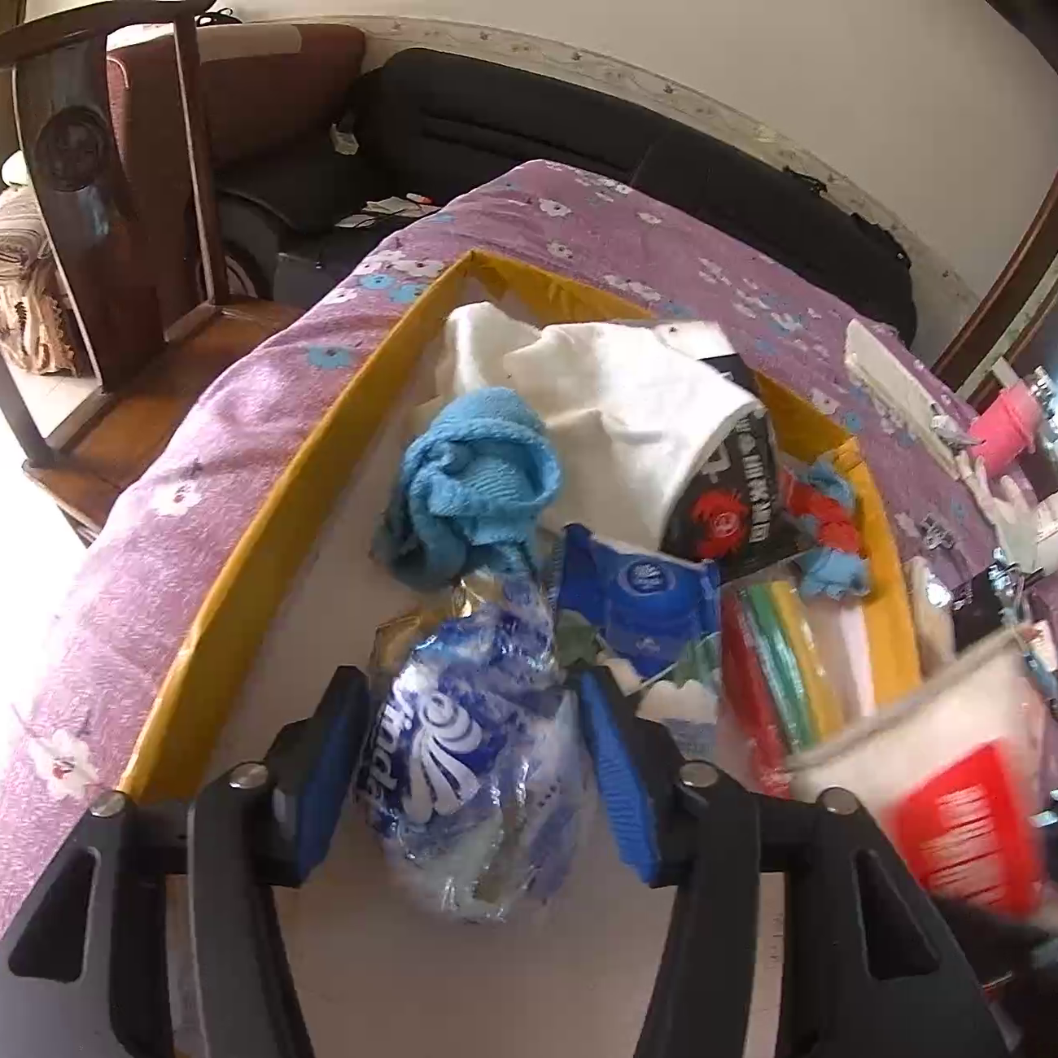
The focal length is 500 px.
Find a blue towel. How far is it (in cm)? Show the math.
Location: (478, 481)
Endpoints: (399, 471), (543, 510)
Apparent size = √((543 - 399)² + (510 - 471)²) = 149 px
True size ≈ 4.1 cm
Depth = focal length × true size / apparent size = 500 × 4.1 / 149 = 13.8 cm
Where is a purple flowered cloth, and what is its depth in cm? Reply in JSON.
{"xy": [152, 522], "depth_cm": 13.9}
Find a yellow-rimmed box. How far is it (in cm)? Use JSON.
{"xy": [282, 522], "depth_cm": 11.9}
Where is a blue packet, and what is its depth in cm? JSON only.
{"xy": [640, 595], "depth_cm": 14.1}
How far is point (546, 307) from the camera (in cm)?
21.0
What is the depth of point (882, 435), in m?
0.322
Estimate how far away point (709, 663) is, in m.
0.133
